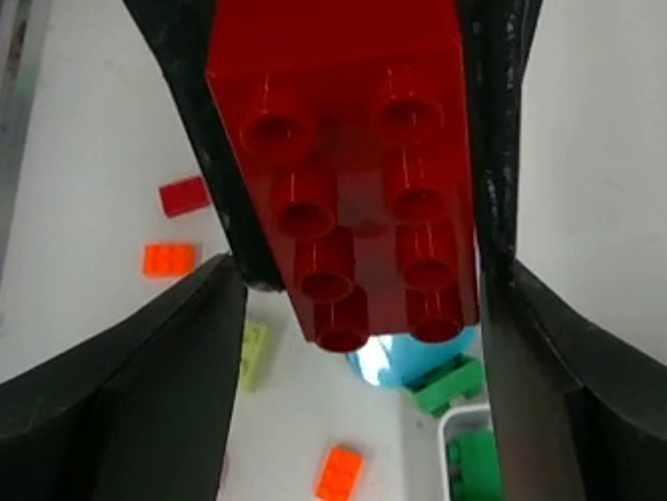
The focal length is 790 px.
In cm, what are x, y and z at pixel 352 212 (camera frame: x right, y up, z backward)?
(0.3, 0.6, -11.7)

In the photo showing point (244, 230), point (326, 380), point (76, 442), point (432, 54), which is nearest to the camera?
point (76, 442)

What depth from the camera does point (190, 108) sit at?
4.61 inches

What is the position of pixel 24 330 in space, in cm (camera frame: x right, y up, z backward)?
(-15.5, -3.9, -41.5)

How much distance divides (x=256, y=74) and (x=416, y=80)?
0.02 metres

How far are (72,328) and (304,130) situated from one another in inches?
13.34

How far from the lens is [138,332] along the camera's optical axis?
0.11 metres

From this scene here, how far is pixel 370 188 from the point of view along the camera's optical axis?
0.11 meters

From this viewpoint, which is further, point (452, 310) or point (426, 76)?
point (452, 310)

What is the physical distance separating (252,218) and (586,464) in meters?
0.07

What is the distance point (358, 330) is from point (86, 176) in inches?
13.35

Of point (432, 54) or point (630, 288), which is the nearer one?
point (432, 54)

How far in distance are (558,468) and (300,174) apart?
0.170 feet

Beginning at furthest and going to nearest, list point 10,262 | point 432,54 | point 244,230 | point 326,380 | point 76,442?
1. point 10,262
2. point 326,380
3. point 244,230
4. point 432,54
5. point 76,442

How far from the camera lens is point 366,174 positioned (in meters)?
0.11

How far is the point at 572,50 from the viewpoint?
0.44 meters

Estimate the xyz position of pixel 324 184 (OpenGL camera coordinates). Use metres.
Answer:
(-0.001, 0.009, -0.111)

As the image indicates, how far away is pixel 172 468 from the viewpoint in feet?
0.34

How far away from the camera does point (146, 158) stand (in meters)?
0.44

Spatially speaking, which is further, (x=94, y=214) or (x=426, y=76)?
(x=94, y=214)

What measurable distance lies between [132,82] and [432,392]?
249 mm

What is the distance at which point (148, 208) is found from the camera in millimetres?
429

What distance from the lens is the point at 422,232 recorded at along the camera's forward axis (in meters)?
0.12
